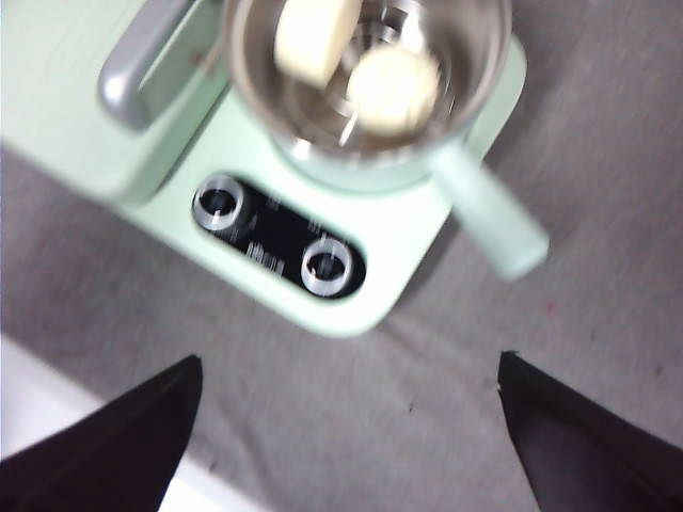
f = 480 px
<question>What is the lateral distance, with direction, from the gripper tips to the steel handle at <157, 20>, in inches?</question>
<answer>4.5 in to the left.</answer>
<question>Distance from the jaw tips to the steel handle at <157, 20> along the approach axis, in inches?</question>
<answer>8.3 in.</answer>
